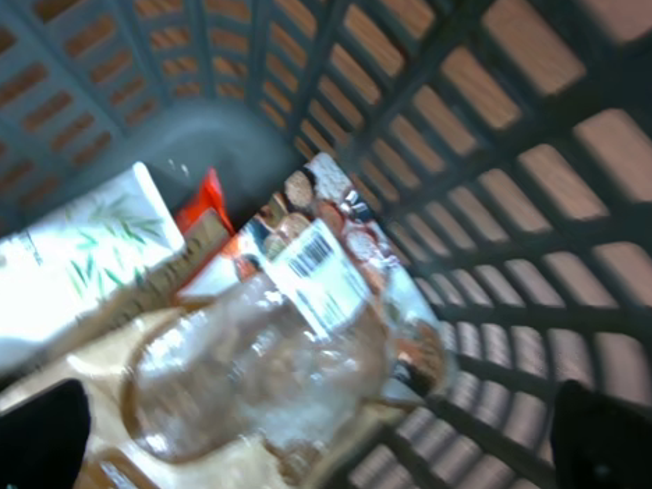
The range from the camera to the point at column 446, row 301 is 9.7 in.
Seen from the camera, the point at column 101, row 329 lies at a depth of 9.4 in.
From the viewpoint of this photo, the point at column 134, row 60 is 8.3 in away.
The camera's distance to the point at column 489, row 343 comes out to 8.7 in.
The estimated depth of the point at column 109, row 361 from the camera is 8.3 in.
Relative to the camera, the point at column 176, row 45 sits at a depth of 8.4 in.
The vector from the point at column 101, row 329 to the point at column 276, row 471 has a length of 4.7 in.
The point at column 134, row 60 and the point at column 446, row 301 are 7.8 in apart.
